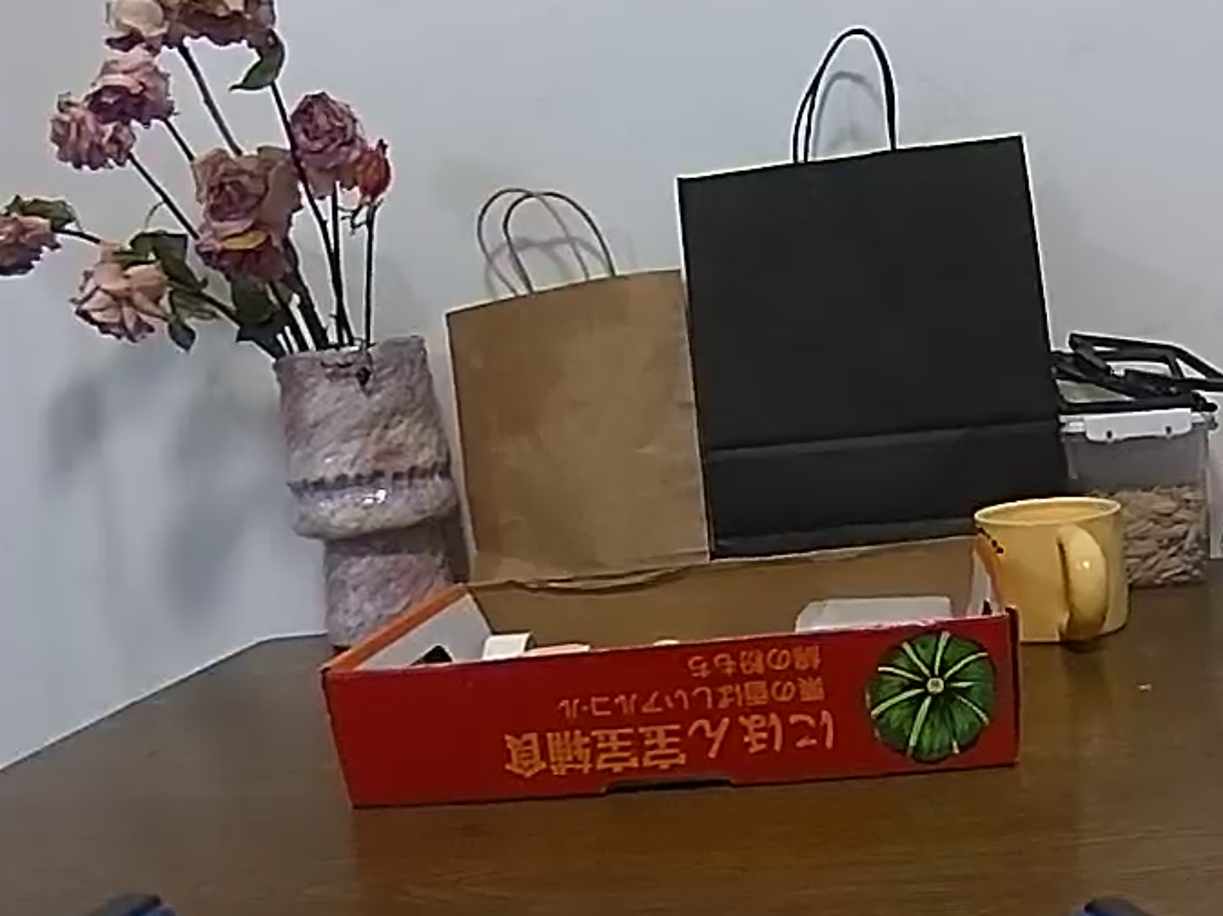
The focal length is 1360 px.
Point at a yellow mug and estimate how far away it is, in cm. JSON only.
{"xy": [1053, 554], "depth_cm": 77.9}
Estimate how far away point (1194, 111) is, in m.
0.921
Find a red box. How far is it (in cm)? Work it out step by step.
Location: (690, 677)
Edge pixels: (327, 705), (1014, 650)
Size in pixels = √((1014 − 327)² + (705 − 650)²) = 689 px
Real size ≈ 32.1 cm
Distance = focal length × real size ÷ size in pixels = 1360 × 32.1 ÷ 689 = 63.4 cm
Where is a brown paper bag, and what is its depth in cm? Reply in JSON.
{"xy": [568, 374], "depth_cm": 103.0}
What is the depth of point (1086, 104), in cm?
94.3
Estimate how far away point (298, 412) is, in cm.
102.8
